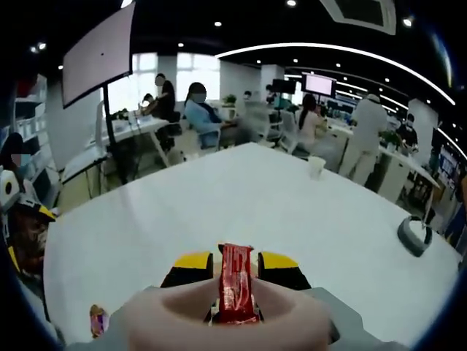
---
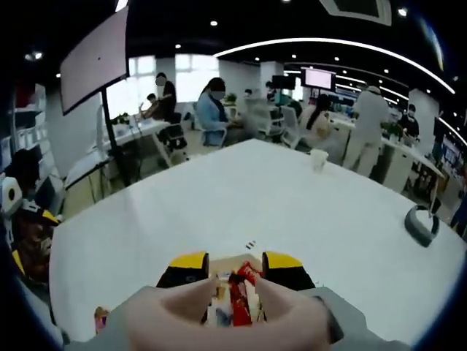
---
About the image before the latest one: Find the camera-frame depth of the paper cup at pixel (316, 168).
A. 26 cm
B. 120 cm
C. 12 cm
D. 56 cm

D

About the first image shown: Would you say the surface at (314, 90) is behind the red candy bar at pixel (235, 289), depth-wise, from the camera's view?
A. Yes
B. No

A

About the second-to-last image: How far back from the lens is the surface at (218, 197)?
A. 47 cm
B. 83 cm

A

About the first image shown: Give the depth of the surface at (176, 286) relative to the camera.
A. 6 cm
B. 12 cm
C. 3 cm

A

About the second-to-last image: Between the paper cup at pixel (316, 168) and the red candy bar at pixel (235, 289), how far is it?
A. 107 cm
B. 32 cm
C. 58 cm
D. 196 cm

C

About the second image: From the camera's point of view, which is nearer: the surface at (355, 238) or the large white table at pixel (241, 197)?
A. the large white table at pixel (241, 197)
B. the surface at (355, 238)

B

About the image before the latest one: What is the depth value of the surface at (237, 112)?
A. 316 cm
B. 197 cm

A

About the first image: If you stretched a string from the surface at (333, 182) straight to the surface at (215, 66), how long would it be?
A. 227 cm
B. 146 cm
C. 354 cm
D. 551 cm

D

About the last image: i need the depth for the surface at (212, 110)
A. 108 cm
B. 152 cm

B

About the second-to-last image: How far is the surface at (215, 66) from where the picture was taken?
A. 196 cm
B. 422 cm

B

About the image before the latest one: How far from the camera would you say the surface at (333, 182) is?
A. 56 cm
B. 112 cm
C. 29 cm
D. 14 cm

A

